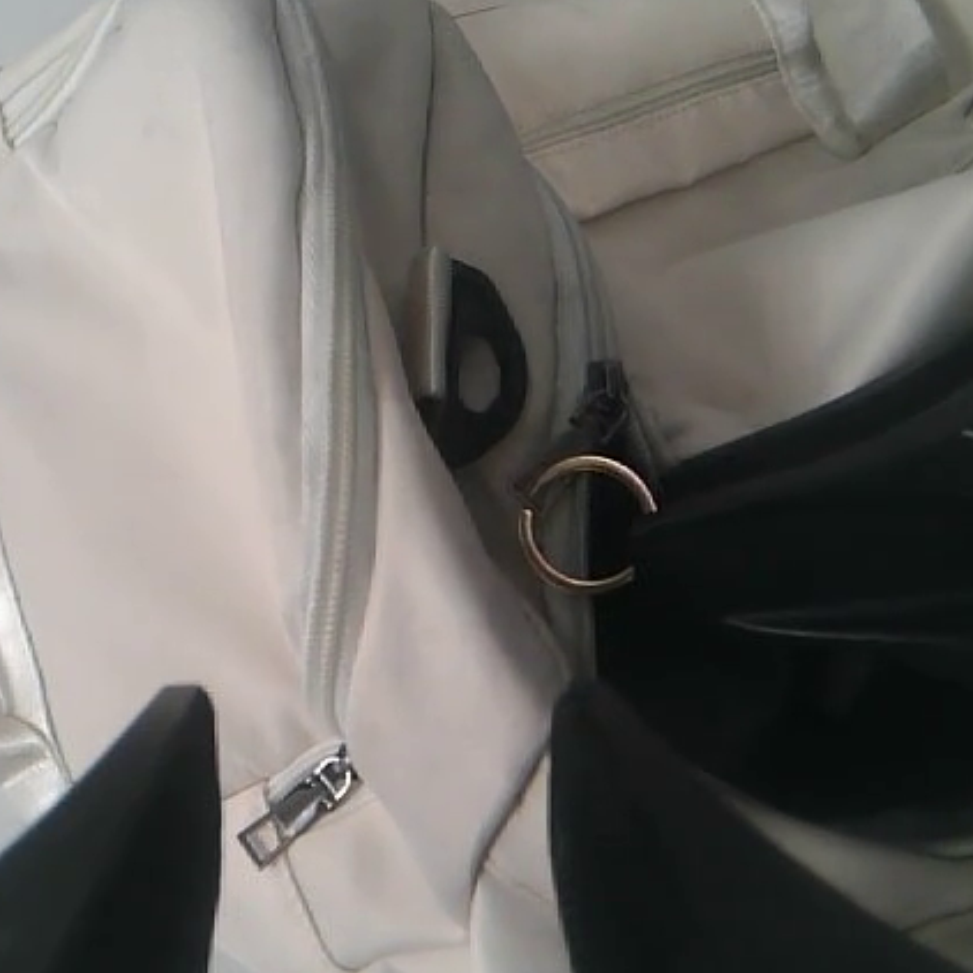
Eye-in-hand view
Does a rightward nudge carry the zip at <706, 81> away from the centre or toward the centre of the image? away from the centre
To back away from the zip at <706, 81>, should the gripper move toward the right or left side of the image? left
